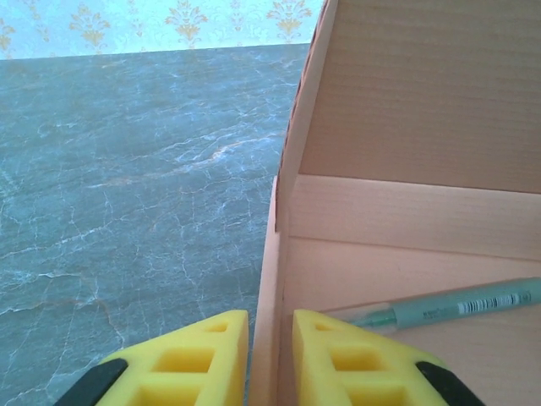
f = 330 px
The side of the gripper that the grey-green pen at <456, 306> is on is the right.
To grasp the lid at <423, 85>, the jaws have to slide right.
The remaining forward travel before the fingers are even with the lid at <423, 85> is 4.5 centimetres.
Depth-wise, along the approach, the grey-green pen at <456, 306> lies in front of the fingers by 4.2 centimetres.
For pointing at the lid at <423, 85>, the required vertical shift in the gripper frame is up.
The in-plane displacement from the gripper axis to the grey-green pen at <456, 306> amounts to 8.1 centimetres right and 3.1 centimetres down.
